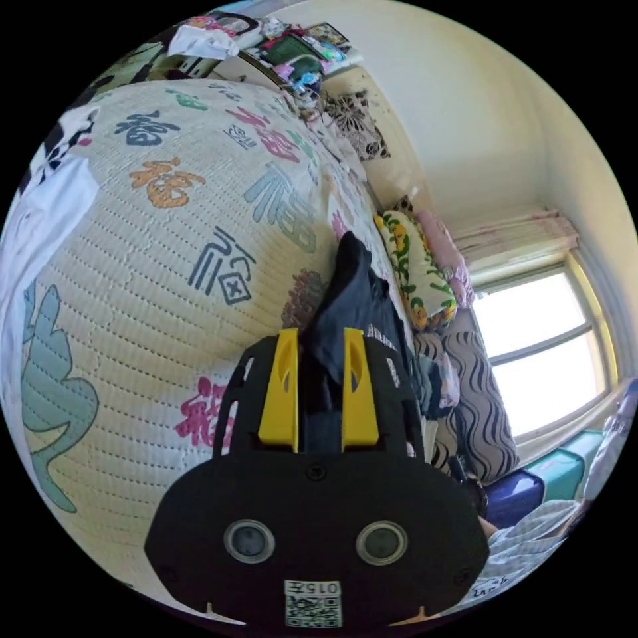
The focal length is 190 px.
Is it point (x=454, y=218) or point (x=457, y=367) that's closer to the camera?
point (x=457, y=367)

Is it point (x=425, y=337) or point (x=214, y=386) that's closer to the camera?
point (x=214, y=386)

Is it point (x=421, y=338) or point (x=297, y=179) that's closer to the camera?
point (x=297, y=179)

Checking: how far is point (x=305, y=254) from my camera right now (centimetres)? No need to be exact. Don't use digits.
twenty-four centimetres

Distance of point (x=457, y=367) relative to point (x=214, y=386) (centimetres)? No need to be exact. Don't use digits.
one hundred twenty-five centimetres

